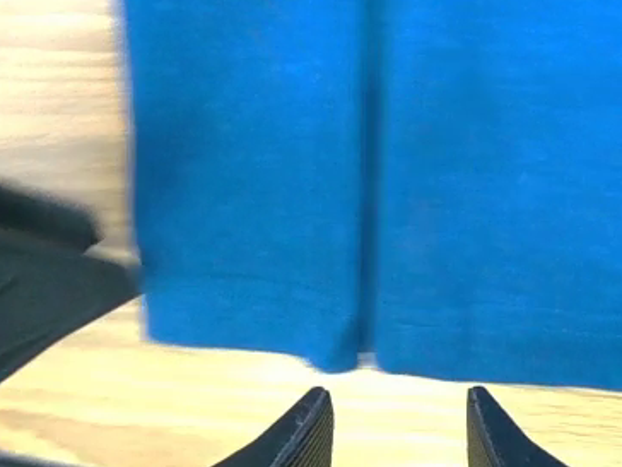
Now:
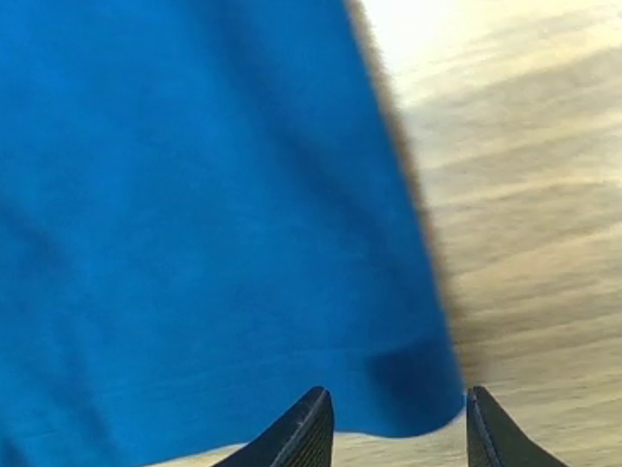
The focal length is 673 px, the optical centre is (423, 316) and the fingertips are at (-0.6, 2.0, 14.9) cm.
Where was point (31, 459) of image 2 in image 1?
[381, 344]
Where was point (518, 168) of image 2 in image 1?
out of view
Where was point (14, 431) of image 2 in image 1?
[385, 315]
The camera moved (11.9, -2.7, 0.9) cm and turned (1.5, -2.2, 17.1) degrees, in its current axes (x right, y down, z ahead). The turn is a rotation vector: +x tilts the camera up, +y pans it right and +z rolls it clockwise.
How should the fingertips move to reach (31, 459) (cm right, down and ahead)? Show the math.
Same point in image 1: (381, 344)
Lens distortion: small
Without the rotation = (381, 344) rotated by (-1.5, 2.2, -17.1) degrees = (419, 369)
Parallax in x = 419 − 31 = 388 px
Pixels from centre = 419 − 423 = -4 px
Depth = (focal length × move right − pixels from centre × move ahead) ÷ parallax = (673 × 11.9 − (-4) × 0.9) ÷ 388 = (8008.7 − (-3.6)) ÷ 388 = 8012.3 ÷ 388 = 20.7 cm
Right of the camera = (x − centre x) × depth ÷ focal length = (31 − 423) × 20.7 ÷ 673 = -12.1 cm
Down from the camera = (y − centre y) × depth ÷ focal length = (459 − 316) × 20.7 ÷ 673 = 4.4 cm
From the fingertips = (right, down, depth) − fingertips = (-12.1, 4.4, 20.7) − (-0.6, 2.0, 14.9) = (-11.5, 2.4, 5.8) cm
Between the fingers? no
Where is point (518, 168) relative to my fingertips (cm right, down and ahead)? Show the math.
Same point in image 1: out of view, so can't triangulate
Depth by eye ≈ 15.1 cm
Right of the camera = (x − centre x) × depth ÷ focal length = (518 − 423) × 15.1 ÷ 673 = 2.1 cm
Down from the camera = (y − centre y) × depth ÷ focal length = (168 − 316) × 15.1 ÷ 673 = -3.3 cm
From the fingertips = (right, down, depth) − fingertips = (2.1, -3.3, 15.1) − (-0.6, 2.0, 14.9) = (2.7, -5.3, 0.2) cm
Between the fingers? no
